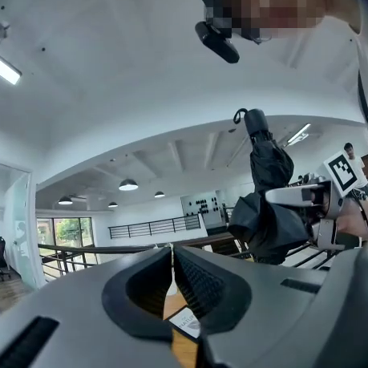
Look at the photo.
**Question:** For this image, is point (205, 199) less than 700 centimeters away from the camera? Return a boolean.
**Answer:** False

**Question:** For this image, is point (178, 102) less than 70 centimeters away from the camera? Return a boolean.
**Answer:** False

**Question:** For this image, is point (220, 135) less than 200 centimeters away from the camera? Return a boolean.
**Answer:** False

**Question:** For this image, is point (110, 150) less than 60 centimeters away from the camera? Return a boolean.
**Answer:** False

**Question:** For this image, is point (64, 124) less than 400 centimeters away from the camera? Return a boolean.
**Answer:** True

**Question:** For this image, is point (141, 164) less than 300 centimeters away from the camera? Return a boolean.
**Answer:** False

